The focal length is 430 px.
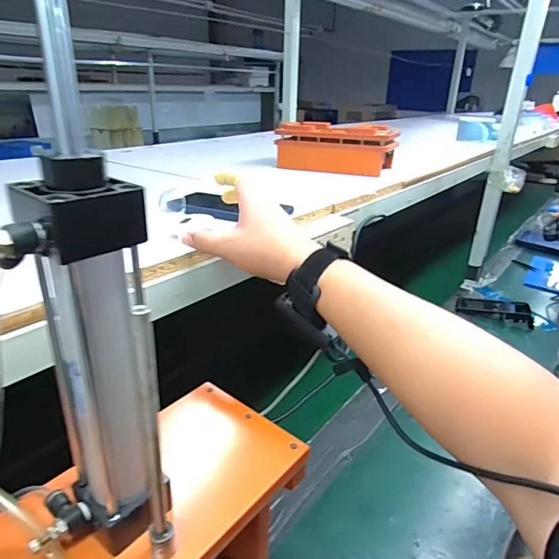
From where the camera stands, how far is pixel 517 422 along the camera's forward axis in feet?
0.91

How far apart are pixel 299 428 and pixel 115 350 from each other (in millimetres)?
694

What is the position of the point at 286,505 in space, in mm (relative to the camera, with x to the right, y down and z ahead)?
(11, 361, 695)

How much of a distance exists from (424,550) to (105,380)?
0.63 metres

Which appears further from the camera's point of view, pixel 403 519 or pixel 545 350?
pixel 545 350

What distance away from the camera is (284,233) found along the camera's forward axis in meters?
0.41

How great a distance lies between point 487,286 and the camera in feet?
5.01

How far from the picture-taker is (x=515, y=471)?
0.27m

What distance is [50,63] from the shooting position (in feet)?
0.57

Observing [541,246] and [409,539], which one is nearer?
[409,539]

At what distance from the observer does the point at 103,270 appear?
20.9cm

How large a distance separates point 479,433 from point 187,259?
0.30 m

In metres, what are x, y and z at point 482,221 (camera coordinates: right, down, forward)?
(0.704, -0.202, 1.482)

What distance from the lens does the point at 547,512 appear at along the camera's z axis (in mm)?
260

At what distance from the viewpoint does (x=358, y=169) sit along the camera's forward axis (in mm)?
887

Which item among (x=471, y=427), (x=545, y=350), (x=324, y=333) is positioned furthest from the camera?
(x=545, y=350)

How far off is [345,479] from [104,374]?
647 mm

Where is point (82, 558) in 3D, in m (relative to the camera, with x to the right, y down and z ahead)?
(-0.118, 0.167, 0.261)

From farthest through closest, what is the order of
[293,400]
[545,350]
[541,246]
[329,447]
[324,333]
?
1. [541,246]
2. [545,350]
3. [329,447]
4. [293,400]
5. [324,333]

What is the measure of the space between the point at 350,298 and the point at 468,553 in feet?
1.82

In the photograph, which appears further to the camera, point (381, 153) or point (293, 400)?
point (381, 153)

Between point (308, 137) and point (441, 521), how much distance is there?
2.482ft

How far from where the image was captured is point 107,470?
246 mm
